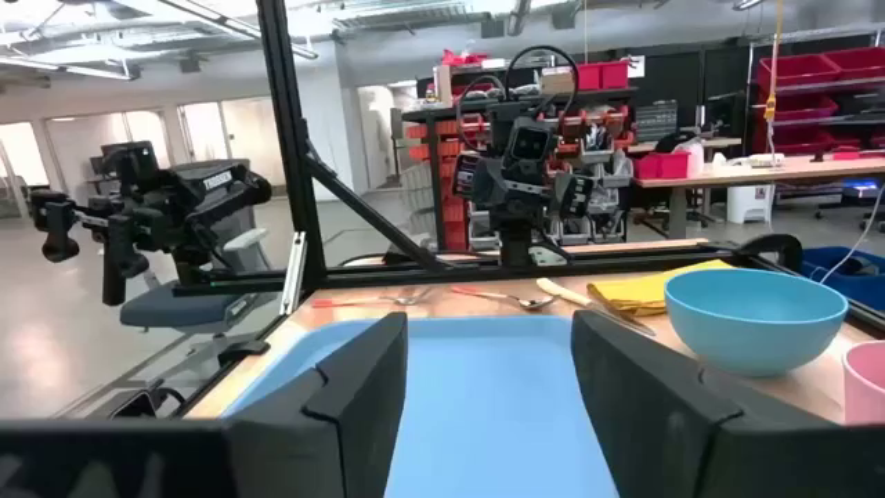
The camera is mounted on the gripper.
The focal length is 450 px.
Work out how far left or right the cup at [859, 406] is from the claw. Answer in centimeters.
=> 21.8 to the right
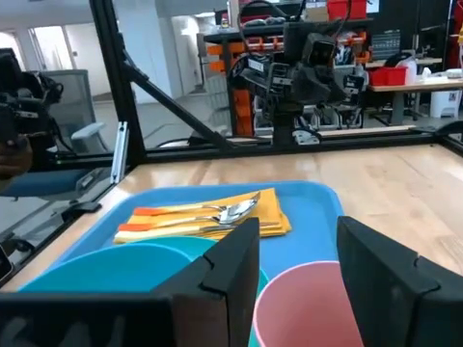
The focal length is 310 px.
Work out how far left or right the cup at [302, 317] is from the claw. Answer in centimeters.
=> 1.3 to the right
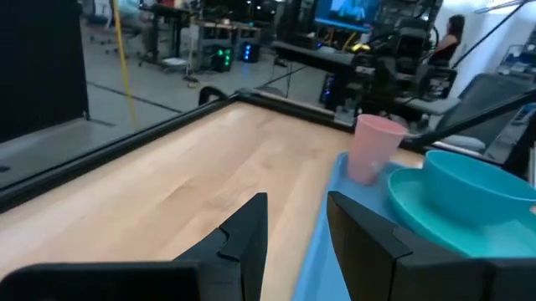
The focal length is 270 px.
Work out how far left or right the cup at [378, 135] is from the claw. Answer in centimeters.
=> 16.1 to the right
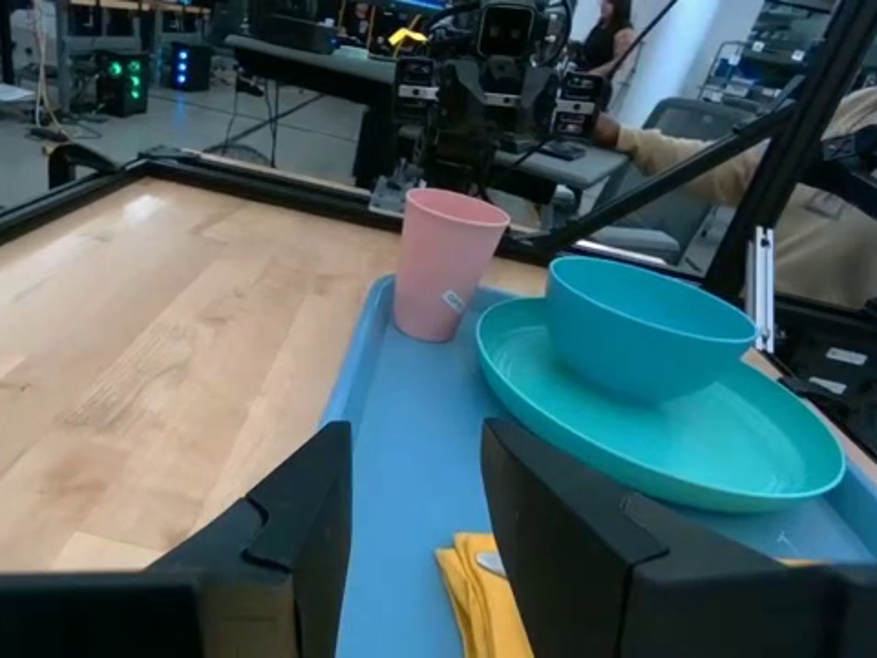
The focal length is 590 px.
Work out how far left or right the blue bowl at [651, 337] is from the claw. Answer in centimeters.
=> 17.8 to the right
